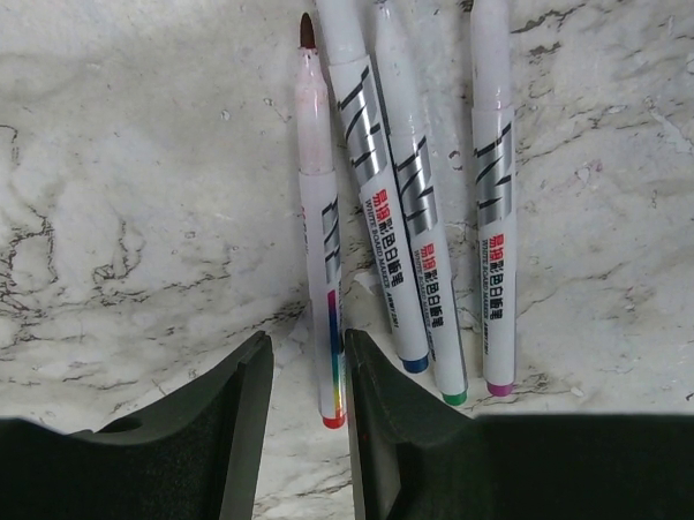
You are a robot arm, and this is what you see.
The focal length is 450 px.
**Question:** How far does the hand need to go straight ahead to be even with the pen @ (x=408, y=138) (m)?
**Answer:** 0.018 m

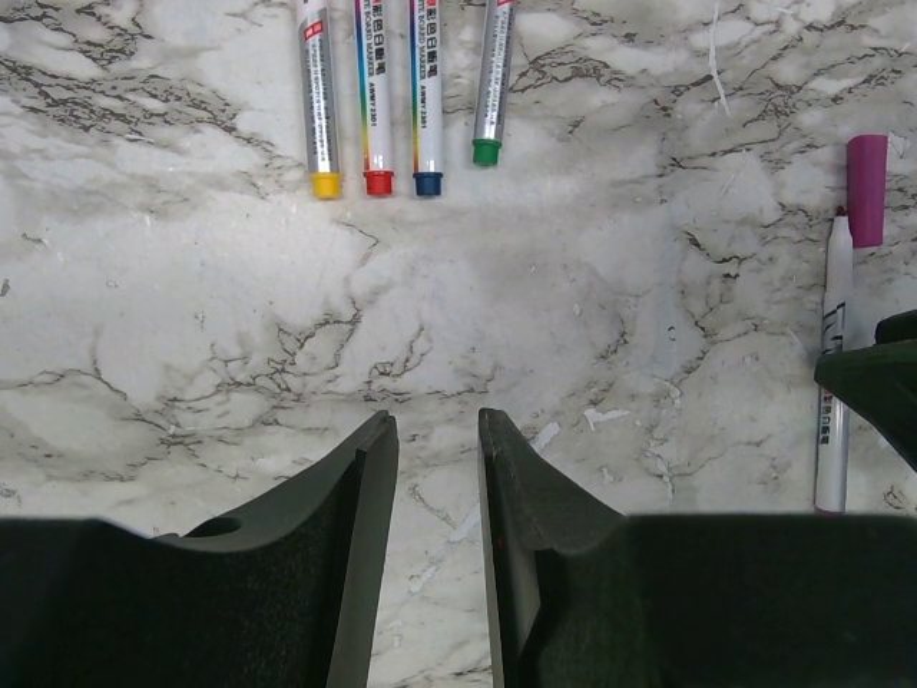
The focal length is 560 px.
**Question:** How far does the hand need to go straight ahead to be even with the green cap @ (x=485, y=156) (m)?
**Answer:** 0.094 m

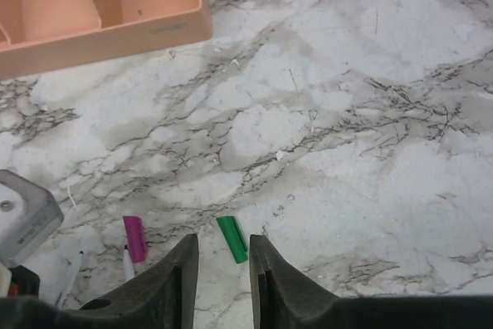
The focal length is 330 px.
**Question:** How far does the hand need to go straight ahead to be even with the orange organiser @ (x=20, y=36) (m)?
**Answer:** 0.204 m

